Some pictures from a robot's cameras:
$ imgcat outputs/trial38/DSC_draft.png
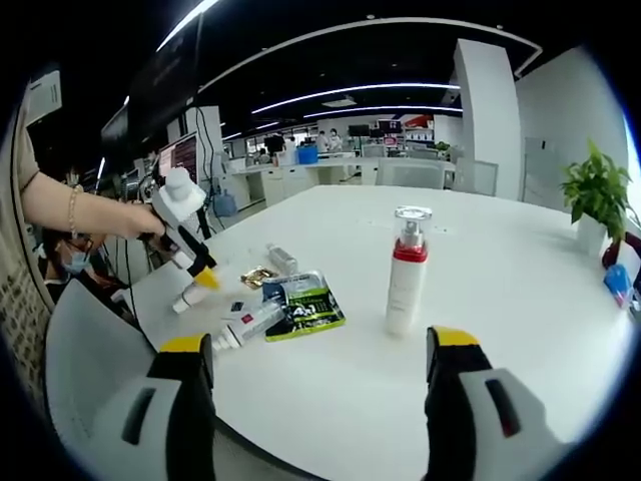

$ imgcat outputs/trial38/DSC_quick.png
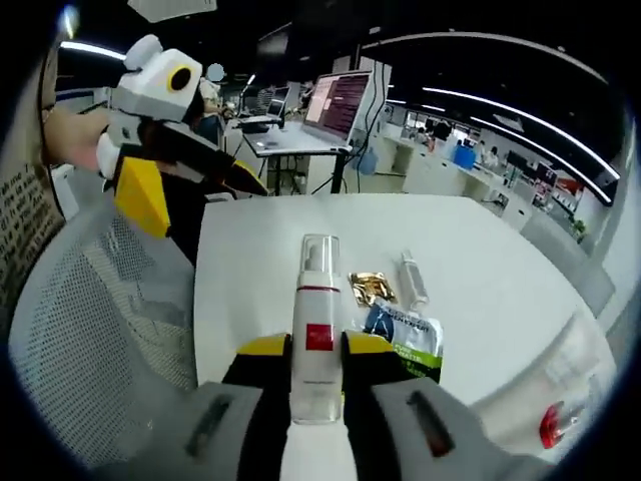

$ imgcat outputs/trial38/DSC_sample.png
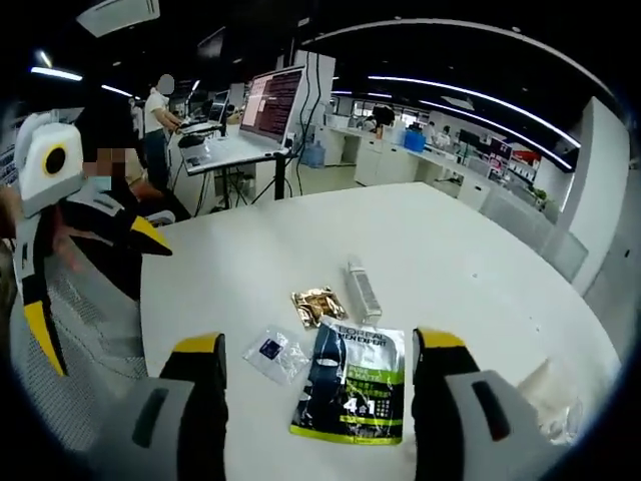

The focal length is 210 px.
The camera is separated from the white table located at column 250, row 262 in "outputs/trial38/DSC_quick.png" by 0.3 m.
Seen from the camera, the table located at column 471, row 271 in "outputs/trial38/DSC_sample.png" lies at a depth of 0.4 m.
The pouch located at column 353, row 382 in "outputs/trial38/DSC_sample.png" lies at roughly 0.2 m from the camera.
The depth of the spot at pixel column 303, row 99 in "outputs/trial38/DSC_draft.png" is 4.6 m.
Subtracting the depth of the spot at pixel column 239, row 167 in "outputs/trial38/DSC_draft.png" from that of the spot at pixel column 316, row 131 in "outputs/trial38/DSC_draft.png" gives 1.6 m.
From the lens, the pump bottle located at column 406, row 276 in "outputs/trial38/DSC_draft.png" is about 0.2 m away.
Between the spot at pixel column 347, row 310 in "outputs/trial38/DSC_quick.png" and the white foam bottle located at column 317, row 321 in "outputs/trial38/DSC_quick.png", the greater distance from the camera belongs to the spot at pixel column 347, row 310 in "outputs/trial38/DSC_quick.png".
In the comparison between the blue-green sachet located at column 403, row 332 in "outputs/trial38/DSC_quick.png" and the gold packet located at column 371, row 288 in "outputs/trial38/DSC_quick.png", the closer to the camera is the blue-green sachet.
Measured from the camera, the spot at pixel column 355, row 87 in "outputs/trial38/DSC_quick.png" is 0.5 m away.
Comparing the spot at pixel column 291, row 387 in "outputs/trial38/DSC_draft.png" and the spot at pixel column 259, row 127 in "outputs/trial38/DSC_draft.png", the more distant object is the spot at pixel column 259, row 127 in "outputs/trial38/DSC_draft.png".
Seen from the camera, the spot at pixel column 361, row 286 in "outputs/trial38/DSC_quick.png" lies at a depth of 0.3 m.
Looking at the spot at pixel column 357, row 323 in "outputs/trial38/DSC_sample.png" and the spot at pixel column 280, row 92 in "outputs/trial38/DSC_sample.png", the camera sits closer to the spot at pixel column 357, row 323 in "outputs/trial38/DSC_sample.png".
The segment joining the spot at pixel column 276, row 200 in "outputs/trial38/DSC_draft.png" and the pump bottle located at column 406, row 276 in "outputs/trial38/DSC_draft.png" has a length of 3.1 m.
